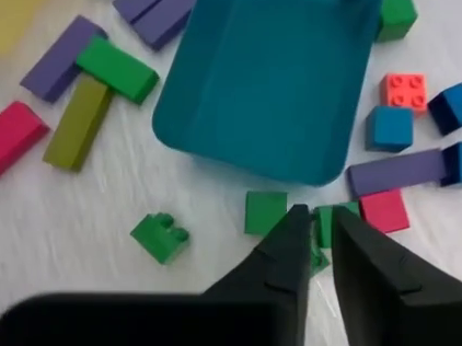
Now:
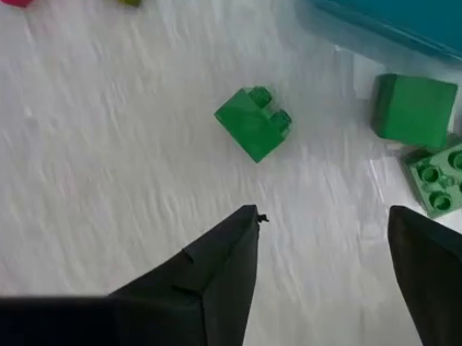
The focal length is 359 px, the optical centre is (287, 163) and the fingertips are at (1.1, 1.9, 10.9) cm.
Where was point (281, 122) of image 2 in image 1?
[179, 234]
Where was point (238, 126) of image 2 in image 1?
[147, 241]
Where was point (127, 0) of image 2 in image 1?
[72, 168]
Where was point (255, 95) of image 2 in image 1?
[159, 219]
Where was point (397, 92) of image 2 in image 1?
[249, 203]
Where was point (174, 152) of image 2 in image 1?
[102, 271]
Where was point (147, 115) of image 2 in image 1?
[81, 247]
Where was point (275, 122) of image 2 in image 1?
[173, 234]
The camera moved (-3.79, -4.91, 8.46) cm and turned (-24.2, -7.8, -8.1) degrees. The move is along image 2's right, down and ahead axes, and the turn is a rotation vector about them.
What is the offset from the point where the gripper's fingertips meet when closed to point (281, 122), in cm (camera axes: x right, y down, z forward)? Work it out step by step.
Match in image 1: (179, 234)
Lens distortion: small
Corrected for the turn = (179, 234) rotated by (24.2, 7.8, 8.1) degrees = (232, 68)
Parallax in y = 68 − 122 = -54 px
Pixels from centre = 68 − 163 = -95 px
Depth = (focal length × move down − pixels from centre × move ahead) ÷ parallax = (359 × (-4.91) − (-95) × 8.46) ÷ (-54) = (-1762.69 − (-803.7)) ÷ (-54) = -958.99 ÷ (-54) = 17.8 cm
Right of the camera = (x − centre x) × depth ÷ focal length = (281 − 287) × 17.8 ÷ 359 = -0.3 cm
Down from the camera = (y − centre y) × depth ÷ focal length = (122 − 163) × 17.8 ÷ 359 = -2.0 cm
From the fingertips = (right, down, depth) − fingertips = (-0.3, -2.0, 17.8) − (1.1, 1.9, 10.9) = (-1.4, -3.9, 6.9) cm
Is that point where the fingertips would close? no
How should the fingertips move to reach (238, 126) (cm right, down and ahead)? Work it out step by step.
Match in image 1: (147, 241)
Lens distortion: small
Corrected for the turn = (147, 241) rotated by (24.2, 7.8, 8.1) degrees = (202, 71)
Parallax in y = 71 − 126 = -55 px
Pixels from centre = 71 − 163 = -92 px
Depth = (focal length × move down − pixels from centre × move ahead) ÷ parallax = (359 × (-4.91) − (-92) × 8.46) ÷ (-55) = (-1762.69 − (-778.32)) ÷ (-55) = -984.37 ÷ (-55) = 17.9 cm
Right of the camera = (x − centre x) × depth ÷ focal length = (238 − 287) × 17.9 ÷ 359 = -2.4 cm
Down from the camera = (y − centre y) × depth ÷ focal length = (126 − 163) × 17.9 ÷ 359 = -1.8 cm
From the fingertips = (right, down, depth) − fingertips = (-2.4, -1.8, 17.9) − (1.1, 1.9, 10.9) = (-3.5, -3.7, 7.0) cm
Is that point where the fingertips would close? no
